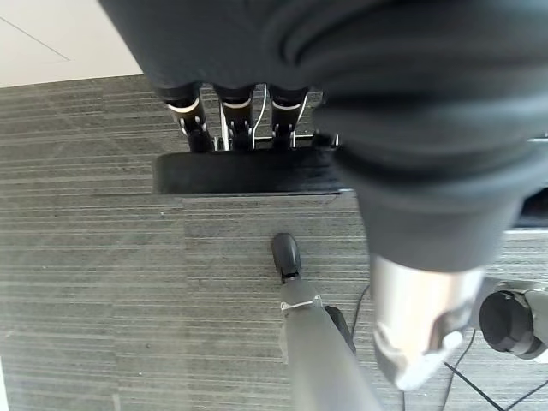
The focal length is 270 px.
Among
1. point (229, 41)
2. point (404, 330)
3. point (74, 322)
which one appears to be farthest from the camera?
point (74, 322)

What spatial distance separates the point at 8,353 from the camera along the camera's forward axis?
2.609 feet

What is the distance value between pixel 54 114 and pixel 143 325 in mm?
624

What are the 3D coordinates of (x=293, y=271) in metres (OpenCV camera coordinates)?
(0.036, 0.128, 0.667)

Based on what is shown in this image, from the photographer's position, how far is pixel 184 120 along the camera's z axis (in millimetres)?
144

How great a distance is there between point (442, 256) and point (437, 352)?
4.9 cm

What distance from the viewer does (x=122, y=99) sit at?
0.69 metres

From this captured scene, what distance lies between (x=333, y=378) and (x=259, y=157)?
0.626ft

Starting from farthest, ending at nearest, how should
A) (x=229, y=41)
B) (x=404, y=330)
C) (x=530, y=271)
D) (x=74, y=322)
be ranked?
(x=74, y=322) → (x=530, y=271) → (x=404, y=330) → (x=229, y=41)

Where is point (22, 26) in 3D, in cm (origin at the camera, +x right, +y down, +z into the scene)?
(-46.5, -35.4, 46.6)

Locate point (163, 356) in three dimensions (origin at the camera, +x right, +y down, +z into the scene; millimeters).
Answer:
(-329, 386, 756)

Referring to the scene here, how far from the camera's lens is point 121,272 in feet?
2.43

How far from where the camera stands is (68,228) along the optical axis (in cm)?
74.0

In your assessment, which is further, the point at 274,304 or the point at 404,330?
the point at 274,304

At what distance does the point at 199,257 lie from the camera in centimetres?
72.0

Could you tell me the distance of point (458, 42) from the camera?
37mm

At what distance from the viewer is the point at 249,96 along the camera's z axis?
5.19 inches

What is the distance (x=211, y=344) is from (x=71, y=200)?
0.56 meters

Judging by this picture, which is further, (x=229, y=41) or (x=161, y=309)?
(x=161, y=309)

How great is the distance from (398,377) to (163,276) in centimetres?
73.4

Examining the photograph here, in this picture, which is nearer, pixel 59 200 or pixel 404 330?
pixel 404 330

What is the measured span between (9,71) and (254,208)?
0.68 metres

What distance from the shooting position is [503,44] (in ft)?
0.12
